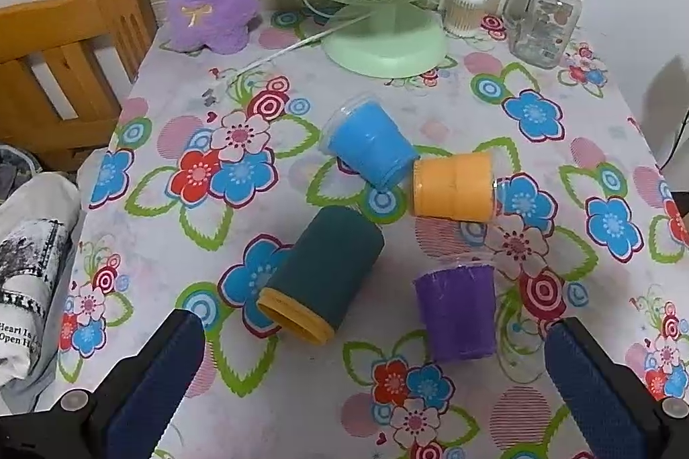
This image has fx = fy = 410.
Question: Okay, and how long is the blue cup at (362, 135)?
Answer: It's 0.093 m long.

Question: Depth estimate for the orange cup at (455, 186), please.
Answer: It's 0.367 m away.

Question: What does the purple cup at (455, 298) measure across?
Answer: Something like 0.060 m.

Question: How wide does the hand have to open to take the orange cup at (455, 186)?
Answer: Approximately 0.073 m.

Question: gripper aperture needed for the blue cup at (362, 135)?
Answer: Just about 0.062 m.

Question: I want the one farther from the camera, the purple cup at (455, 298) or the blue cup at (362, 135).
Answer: Probably the blue cup.

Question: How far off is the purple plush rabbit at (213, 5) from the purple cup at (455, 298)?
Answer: I get 0.461 m.

